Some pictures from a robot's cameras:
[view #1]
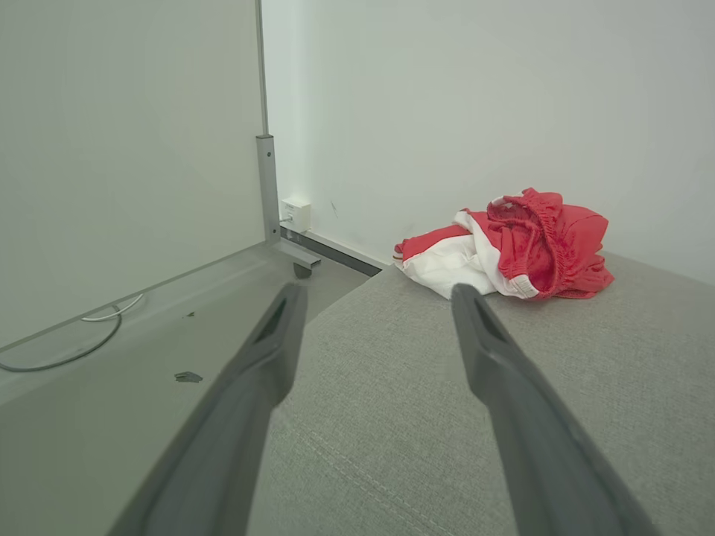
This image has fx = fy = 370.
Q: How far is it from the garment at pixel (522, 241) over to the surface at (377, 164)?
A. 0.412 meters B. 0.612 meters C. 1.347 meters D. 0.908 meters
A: B
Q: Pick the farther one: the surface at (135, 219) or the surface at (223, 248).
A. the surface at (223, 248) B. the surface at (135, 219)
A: A
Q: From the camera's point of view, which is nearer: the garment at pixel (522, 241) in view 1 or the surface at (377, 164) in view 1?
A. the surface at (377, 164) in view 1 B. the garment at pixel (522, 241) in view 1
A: B
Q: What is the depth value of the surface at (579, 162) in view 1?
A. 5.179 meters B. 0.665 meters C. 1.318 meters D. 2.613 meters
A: B
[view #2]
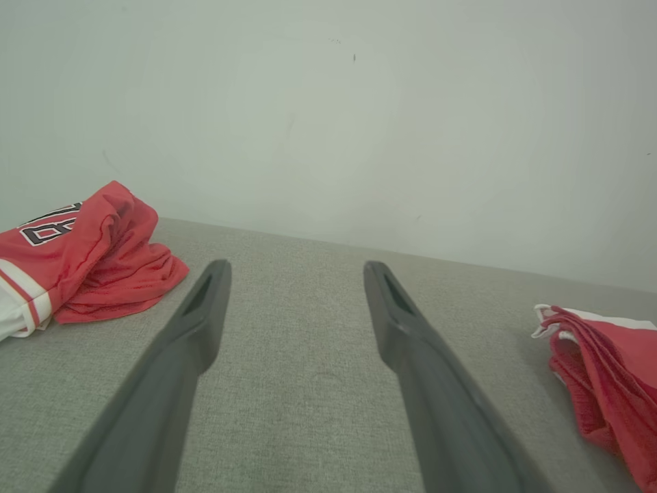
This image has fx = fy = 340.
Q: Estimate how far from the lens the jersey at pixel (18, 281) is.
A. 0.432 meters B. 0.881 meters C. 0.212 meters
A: C
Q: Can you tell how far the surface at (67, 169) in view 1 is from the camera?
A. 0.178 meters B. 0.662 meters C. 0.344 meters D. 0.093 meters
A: B
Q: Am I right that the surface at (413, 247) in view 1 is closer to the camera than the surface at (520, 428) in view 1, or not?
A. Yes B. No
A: B
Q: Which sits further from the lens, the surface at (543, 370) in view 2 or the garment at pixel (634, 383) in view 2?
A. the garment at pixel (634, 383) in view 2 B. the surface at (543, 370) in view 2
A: B
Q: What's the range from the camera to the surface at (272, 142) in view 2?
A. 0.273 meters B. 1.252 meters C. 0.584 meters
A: C
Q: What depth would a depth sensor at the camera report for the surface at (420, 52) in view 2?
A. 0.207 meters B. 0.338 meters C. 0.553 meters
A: C
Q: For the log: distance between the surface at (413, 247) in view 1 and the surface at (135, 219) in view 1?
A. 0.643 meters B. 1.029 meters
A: A
